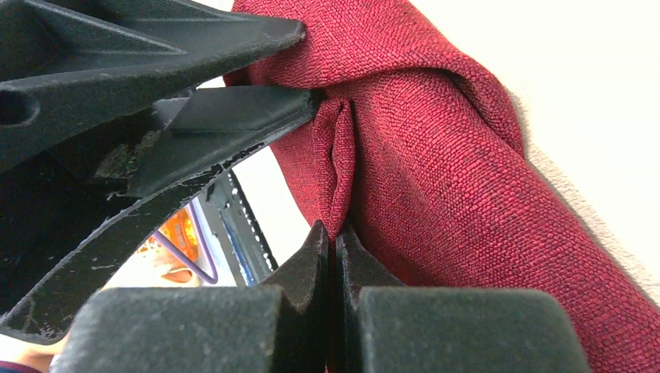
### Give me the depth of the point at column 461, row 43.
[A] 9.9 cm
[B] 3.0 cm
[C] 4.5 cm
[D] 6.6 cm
[A] 9.9 cm

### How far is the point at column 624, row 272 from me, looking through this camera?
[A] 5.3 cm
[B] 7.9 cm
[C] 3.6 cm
[B] 7.9 cm

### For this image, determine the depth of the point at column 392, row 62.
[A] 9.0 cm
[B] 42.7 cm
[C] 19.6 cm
[A] 9.0 cm

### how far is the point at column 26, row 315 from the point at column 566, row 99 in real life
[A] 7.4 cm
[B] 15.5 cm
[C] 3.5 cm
[B] 15.5 cm

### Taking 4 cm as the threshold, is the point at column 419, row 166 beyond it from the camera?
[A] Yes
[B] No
[A] Yes

